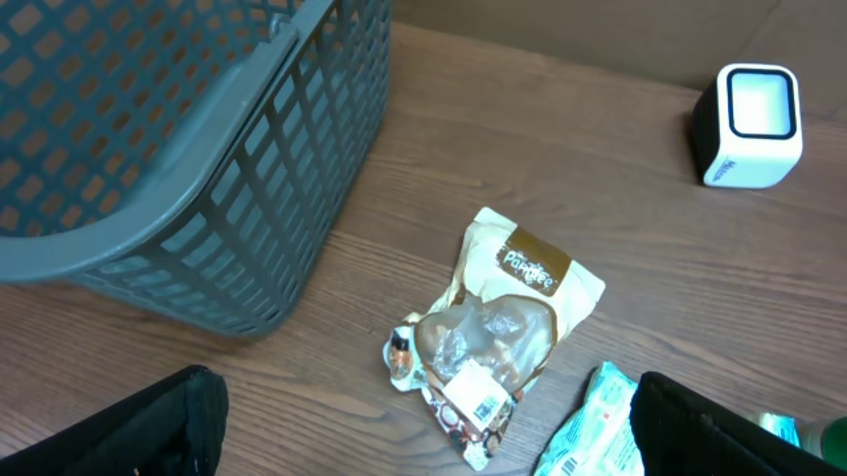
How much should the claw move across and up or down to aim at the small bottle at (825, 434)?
30.2 centimeters right and 20.1 centimeters down.
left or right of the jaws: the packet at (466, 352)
Right.
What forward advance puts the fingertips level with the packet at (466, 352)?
23.3 centimeters.
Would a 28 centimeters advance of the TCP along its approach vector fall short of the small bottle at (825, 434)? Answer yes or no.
No.
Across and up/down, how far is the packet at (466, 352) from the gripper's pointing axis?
3.7 centimeters right and 19.1 centimeters down.
